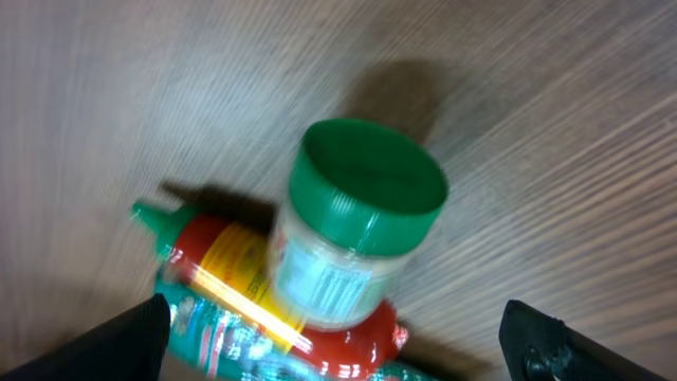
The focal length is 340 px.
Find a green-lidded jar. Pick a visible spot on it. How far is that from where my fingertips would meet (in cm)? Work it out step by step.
Where the fingertips would meet: at (334, 315), depth ≈ 9.5 cm
Green-lidded jar: at (367, 181), depth ≈ 12.8 cm
Forward = object depth − fingertip depth = 12.8 − 9.5 = 3.3 cm
Right of the fingertips ≈ 1.2 cm
Down from the fingertips ≈ -3.8 cm
Total distance = √(forward² + right² + down²) = √(3.3² + 1.2² + (-3.8)²) = 5.2 cm
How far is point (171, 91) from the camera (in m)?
0.19
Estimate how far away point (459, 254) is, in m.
0.21
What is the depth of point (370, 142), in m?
0.14
